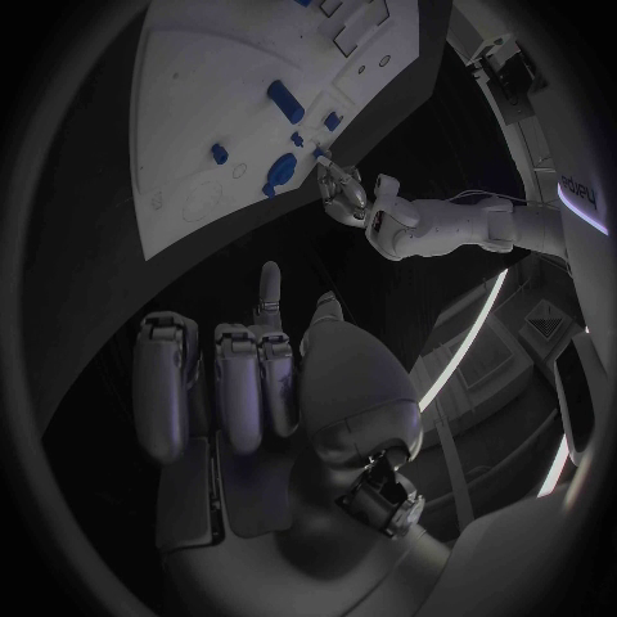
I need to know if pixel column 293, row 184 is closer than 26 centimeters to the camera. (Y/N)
N.
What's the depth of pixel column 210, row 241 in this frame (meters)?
About 0.305 meters.
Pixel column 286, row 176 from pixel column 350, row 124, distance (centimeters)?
About 18.8 centimeters.
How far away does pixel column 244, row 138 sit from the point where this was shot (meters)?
About 0.146 meters.
